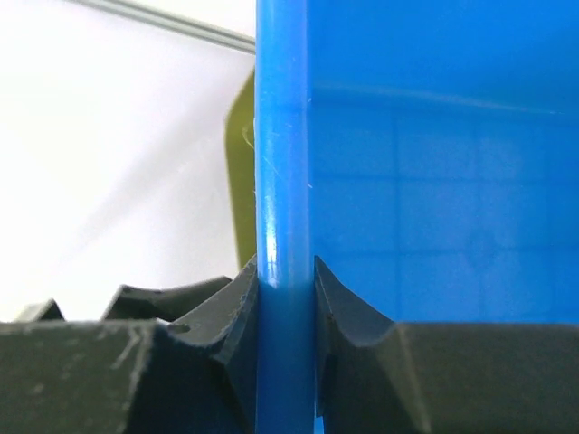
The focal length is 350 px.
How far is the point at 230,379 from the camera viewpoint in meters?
0.07

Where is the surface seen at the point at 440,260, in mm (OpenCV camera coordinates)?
(91, 25, 213)

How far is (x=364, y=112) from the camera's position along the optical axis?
0.21m

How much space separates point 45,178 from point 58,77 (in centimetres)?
20.0

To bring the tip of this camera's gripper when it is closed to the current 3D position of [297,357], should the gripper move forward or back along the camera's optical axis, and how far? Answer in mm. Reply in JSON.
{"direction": "back", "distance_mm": 42}

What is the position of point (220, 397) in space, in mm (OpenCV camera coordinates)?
(-13, 32, 64)

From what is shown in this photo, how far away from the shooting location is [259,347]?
0.11m

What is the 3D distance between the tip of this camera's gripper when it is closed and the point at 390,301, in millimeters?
87

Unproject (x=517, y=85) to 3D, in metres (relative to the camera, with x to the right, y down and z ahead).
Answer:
(0.138, -0.081, 0.211)

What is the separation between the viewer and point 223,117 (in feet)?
2.82

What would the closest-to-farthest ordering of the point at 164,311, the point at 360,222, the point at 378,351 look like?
the point at 378,351 → the point at 360,222 → the point at 164,311

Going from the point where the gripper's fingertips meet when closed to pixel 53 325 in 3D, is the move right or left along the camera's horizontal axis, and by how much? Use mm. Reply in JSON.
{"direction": "left", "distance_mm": 22}

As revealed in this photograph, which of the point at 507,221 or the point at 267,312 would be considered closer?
the point at 267,312

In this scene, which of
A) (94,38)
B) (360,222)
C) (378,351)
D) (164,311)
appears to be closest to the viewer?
(378,351)

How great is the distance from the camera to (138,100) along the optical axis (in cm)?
75.6

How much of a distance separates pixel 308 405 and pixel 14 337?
94 millimetres

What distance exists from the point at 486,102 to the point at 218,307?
21.1cm

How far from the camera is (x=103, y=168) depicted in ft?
2.36

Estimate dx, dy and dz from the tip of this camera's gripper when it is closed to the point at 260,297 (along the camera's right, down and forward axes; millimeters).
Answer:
(-8, 7, -40)

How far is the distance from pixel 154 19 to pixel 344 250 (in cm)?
79.6

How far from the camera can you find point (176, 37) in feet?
2.64

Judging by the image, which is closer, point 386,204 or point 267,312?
point 267,312

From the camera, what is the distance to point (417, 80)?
21.2 cm

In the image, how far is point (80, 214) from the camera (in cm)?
69.4

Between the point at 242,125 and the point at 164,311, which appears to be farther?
the point at 242,125

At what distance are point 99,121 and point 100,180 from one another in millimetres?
121

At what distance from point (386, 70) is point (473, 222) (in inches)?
4.20
